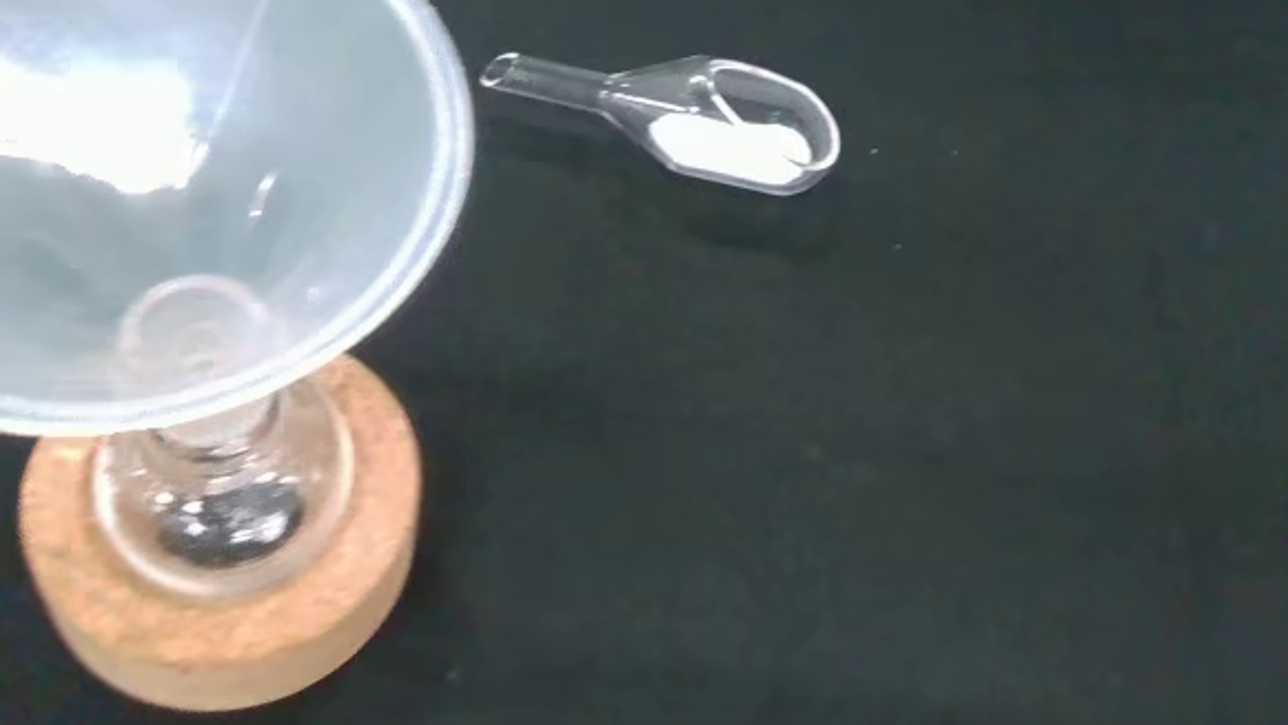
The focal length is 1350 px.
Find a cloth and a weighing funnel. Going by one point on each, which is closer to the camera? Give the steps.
Cloth: pixel (1107, 511), depth ≈ 37.0 cm
Weighing funnel: pixel (712, 134), depth ≈ 40.7 cm
Compare the depths: 37.0 < 40.7
Answer: cloth
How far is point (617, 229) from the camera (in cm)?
38.4
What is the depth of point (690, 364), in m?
0.36
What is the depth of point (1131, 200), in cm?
44.0
